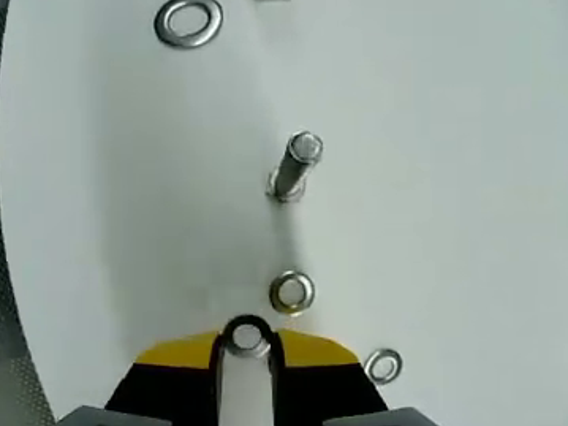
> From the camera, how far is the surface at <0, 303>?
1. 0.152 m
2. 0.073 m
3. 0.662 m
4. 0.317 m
1. 0.152 m
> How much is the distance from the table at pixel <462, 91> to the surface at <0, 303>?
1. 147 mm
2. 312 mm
2. 312 mm
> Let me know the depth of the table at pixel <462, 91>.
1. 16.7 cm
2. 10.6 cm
1. 16.7 cm
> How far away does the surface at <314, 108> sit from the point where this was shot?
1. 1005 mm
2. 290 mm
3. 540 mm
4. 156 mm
4. 156 mm
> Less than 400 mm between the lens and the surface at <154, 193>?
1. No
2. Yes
2. Yes
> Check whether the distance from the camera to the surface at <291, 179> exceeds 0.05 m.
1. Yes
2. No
1. Yes
